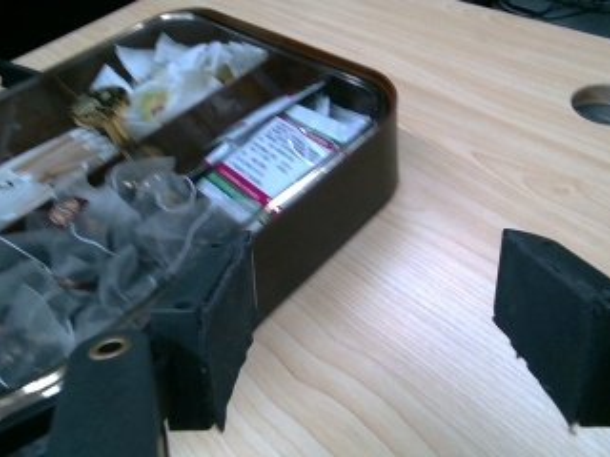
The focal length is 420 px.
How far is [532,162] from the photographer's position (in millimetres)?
263

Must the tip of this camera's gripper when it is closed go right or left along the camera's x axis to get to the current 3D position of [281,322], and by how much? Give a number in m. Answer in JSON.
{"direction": "left", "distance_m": 0.031}

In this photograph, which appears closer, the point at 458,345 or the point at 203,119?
the point at 458,345

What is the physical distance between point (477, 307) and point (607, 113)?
19.0 cm

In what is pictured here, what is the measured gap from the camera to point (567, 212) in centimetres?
23.4

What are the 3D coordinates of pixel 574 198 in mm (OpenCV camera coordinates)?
(165, -18, 239)

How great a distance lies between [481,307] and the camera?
0.21 metres

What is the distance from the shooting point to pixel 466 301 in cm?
21.4

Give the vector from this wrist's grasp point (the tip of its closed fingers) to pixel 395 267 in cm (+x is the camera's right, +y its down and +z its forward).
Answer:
(3.4, 1.6, 12.4)

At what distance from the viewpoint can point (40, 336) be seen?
187 millimetres

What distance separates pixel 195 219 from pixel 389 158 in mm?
114

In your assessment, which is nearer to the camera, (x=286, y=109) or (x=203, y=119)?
(x=286, y=109)

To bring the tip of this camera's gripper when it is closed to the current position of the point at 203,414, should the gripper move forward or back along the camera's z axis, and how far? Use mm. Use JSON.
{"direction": "back", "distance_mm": 45}

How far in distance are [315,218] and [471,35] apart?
0.28 m

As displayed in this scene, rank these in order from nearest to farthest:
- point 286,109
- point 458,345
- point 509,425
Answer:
point 509,425, point 458,345, point 286,109

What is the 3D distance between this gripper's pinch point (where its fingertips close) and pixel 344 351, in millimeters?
114

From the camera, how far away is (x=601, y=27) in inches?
56.37

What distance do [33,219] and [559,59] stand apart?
1.286ft

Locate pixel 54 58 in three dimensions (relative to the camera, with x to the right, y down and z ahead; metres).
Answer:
(-0.283, -0.194, 0.494)

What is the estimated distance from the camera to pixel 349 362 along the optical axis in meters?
0.21

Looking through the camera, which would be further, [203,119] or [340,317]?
[203,119]

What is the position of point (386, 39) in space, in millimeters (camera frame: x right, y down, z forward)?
(78, -182, 391)

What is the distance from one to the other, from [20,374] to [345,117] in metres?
0.21

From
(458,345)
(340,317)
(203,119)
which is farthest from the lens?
(203,119)

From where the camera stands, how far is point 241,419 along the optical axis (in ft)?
0.66

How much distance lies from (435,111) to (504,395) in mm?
213

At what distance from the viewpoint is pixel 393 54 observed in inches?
14.72
